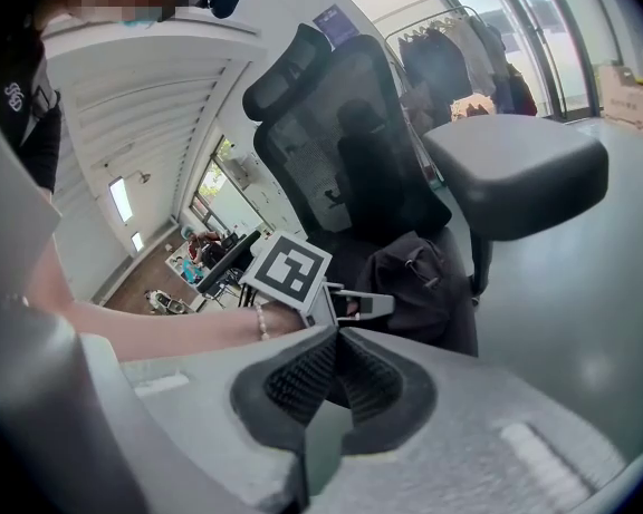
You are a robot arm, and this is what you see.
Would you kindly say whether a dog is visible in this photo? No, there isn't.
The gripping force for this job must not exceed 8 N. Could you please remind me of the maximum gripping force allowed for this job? 8 N
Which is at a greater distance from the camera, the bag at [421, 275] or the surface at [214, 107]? the surface at [214, 107]
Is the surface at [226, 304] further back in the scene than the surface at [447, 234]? yes
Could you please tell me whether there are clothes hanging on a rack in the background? Yes, several clothes are hanging on a rack near the glass doors.
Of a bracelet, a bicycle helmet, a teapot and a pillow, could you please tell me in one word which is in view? Bracelet
